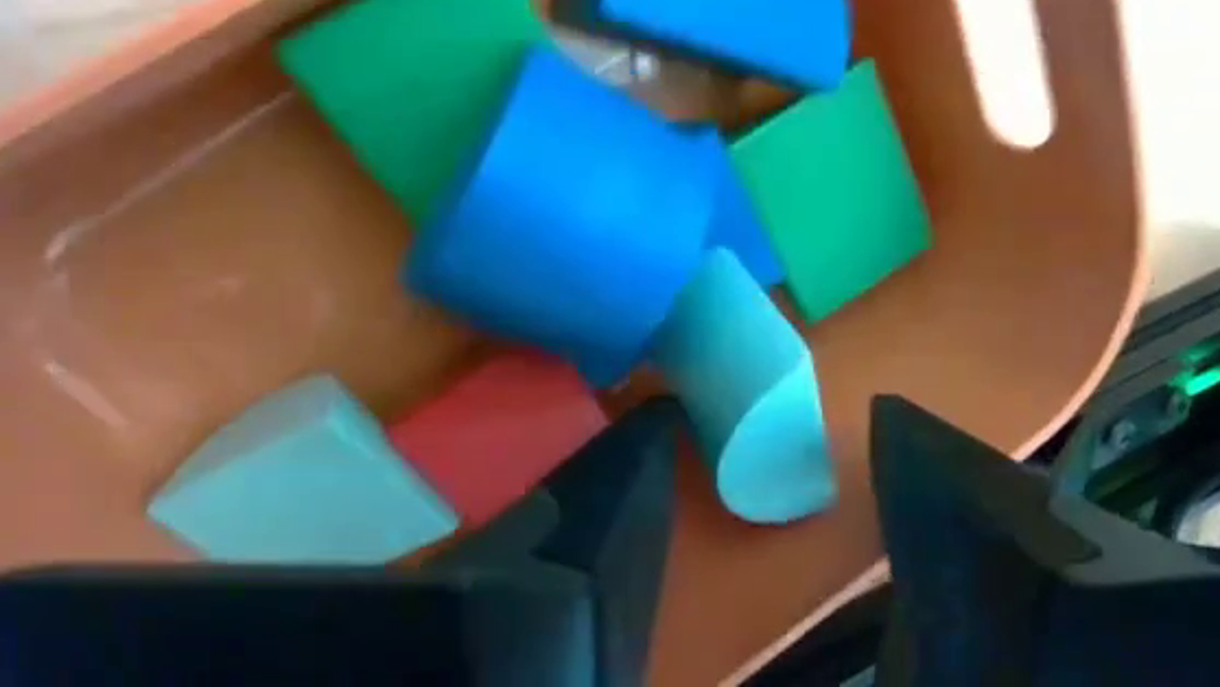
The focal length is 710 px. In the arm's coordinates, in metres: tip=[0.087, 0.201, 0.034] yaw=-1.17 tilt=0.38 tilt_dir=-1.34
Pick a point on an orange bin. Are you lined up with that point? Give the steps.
Orange bin: pixel (206, 237)
Going straight down, the gripper lands at: (771, 417)
Gap right in the picture ~ -0.076 m
Gap up in the picture ~ 0.025 m
Picture right, in the arm's axes = (cos(yaw), sin(yaw)) = (cos(-1.17), sin(-1.17)) = (0.390, -0.921)
Picture up, in the arm's axes = (-sin(yaw), cos(yaw)) = (0.921, 0.390)
Move = gap right * picture right + gap up * picture up = -0.076 * (0.390, -0.921) + 0.025 * (0.921, 0.390) = (-0.007, 0.080) m
Goal = tip + move = (0.087, 0.201) + (-0.007, 0.080) = (0.080, 0.281) m
Length of the move = sqrt((-0.007)**2 + 0.080**2) = 0.080 m
Lined up (within 0.02 m)? 0.080 >= 0.02, so no
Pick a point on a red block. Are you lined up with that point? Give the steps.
Red block: pixel (488, 436)
Going straight down, the gripper lands at: (771, 417)
Gap right in the picture ~ -0.041 m
Gap up in the picture ~ -0.004 m
Picture right, in the arm's axes = (cos(yaw), sin(yaw)) = (cos(-1.17), sin(-1.17)) = (0.390, -0.921)
Picture up, in the arm's axes = (-sin(yaw), cos(yaw)) = (0.921, 0.390)
Move = gap right * picture right + gap up * picture up = -0.041 * (0.390, -0.921) + (-0.004) * (0.921, 0.390) = (-0.020, 0.036) m
Goal = tip + move = (0.087, 0.201) + (-0.020, 0.036) = (0.067, 0.237) m
Length of the move = sqrt((-0.020)**2 + 0.036**2) = 0.041 m
Lined up (within 0.02 m)? 0.041 >= 0.02, so no
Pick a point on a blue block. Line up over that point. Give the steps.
Blue block: pixel (731, 355)
Going straight down, the gripper lands at: (771, 417)
Gap right in the picture ~ -0.008 m
Gap up in the picture ~ 0.014 m
Picture right, in the arm's axes = (cos(yaw), sin(yaw)) = (cos(-1.17), sin(-1.17)) = (0.390, -0.921)
Picture up, in the arm's axes = (-sin(yaw), cos(yaw)) = (0.921, 0.390)
Move = gap right * picture right + gap up * picture up = -0.008 * (0.390, -0.921) + 0.014 * (0.921, 0.390) = (0.010, 0.013) m
Goal = tip + move = (0.087, 0.201) + (0.010, 0.013) = (0.097, 0.214) m
Length of the move = sqrt(0.010**2 + 0.013**2) = 0.016 m
Lined up before the move (within 0.02 m)? 0.016 < 0.02, so yes
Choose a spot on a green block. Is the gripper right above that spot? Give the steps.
Green block: pixel (405, 62)
Going straight down, the gripper lands at: (771, 417)
Gap right in the picture ~ -0.044 m
Gap up in the picture ~ 0.051 m
Picture right, in the arm's axes = (cos(yaw), sin(yaw)) = (cos(-1.17), sin(-1.17)) = (0.390, -0.921)
Picture up, in the arm's axes = (-sin(yaw), cos(yaw)) = (0.921, 0.390)
Move = gap right * picture right + gap up * picture up = -0.044 * (0.390, -0.921) + 0.051 * (0.921, 0.390) = (0.030, 0.060) m
Goal = tip + move = (0.087, 0.201) + (0.030, 0.060) = (0.117, 0.261) m
Length of the move = sqrt(0.030**2 + 0.060**2) = 0.067 m
Lined up (within 0.02 m)? 0.067 >= 0.02, so no
